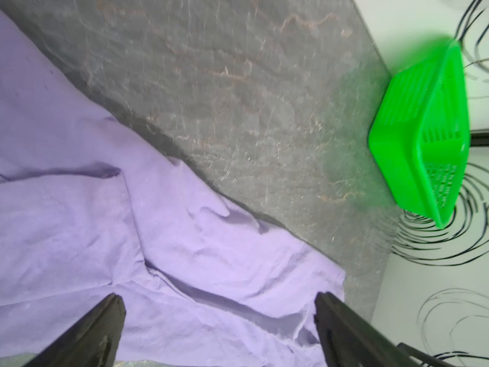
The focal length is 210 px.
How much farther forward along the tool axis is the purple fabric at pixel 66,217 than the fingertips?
~69 mm
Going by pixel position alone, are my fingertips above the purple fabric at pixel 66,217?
no
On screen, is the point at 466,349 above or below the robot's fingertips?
below
